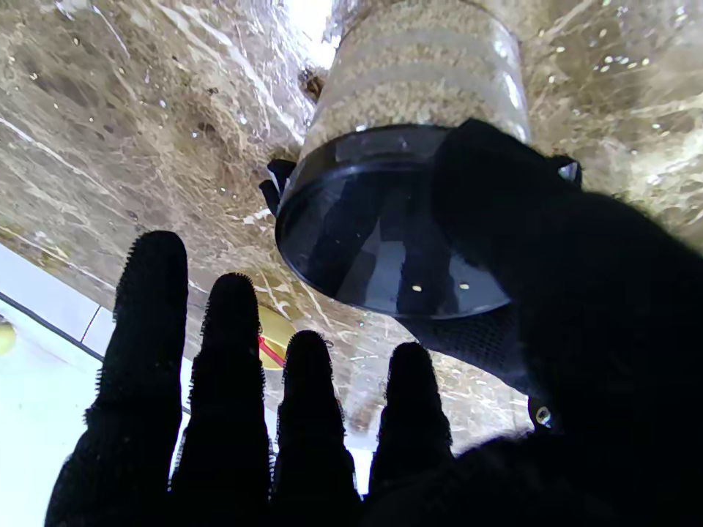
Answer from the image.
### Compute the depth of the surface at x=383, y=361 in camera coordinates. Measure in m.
0.458m.

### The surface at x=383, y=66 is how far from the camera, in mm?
131mm.

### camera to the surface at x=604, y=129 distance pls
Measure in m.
0.185m.

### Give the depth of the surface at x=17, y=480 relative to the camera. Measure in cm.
47.2cm.

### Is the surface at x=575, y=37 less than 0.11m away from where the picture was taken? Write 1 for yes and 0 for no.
0

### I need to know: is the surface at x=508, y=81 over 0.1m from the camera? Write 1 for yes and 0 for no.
1

